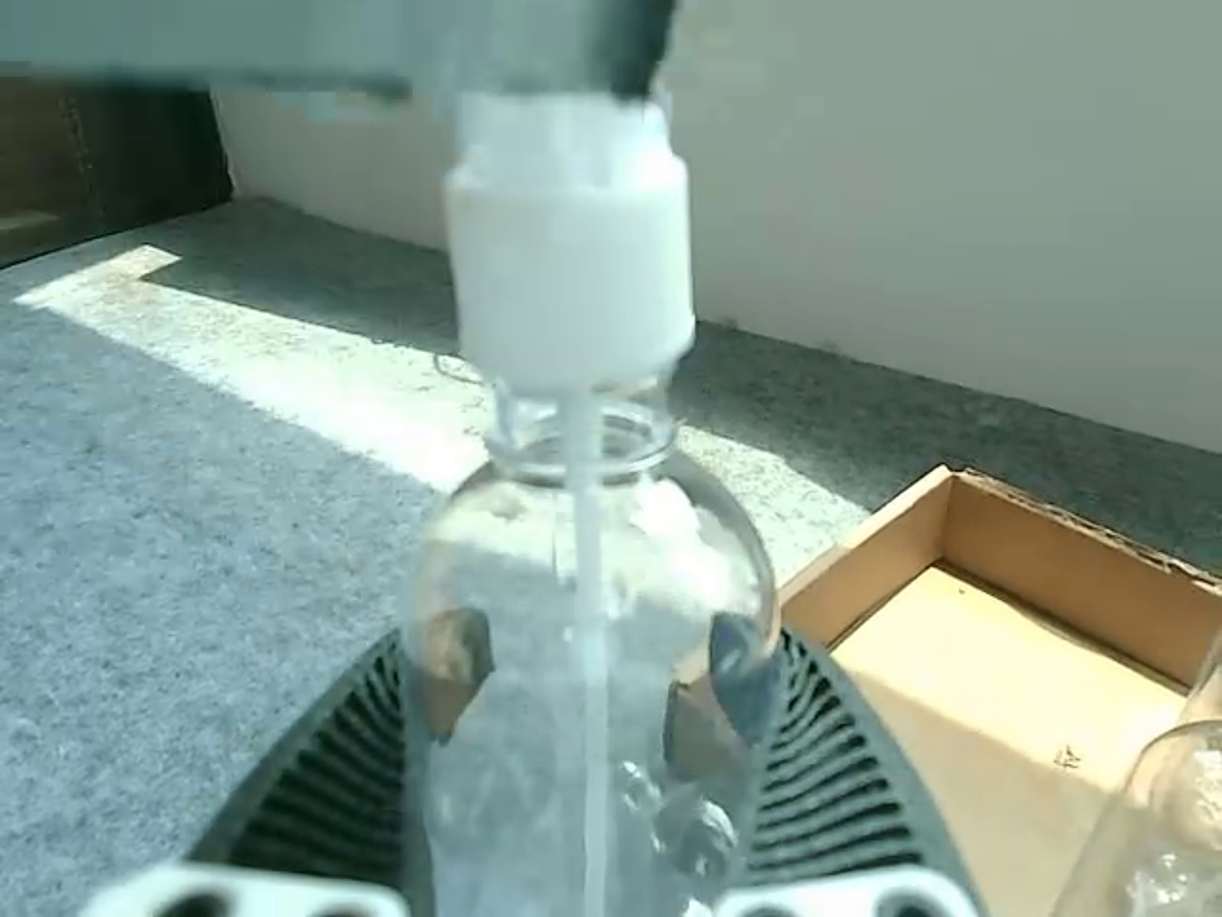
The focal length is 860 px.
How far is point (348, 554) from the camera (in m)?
0.342
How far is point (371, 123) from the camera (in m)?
0.601
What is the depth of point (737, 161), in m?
0.467
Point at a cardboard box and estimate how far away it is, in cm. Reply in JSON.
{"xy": [1024, 644], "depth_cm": 30.1}
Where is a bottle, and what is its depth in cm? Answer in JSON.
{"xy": [592, 631], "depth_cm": 9.1}
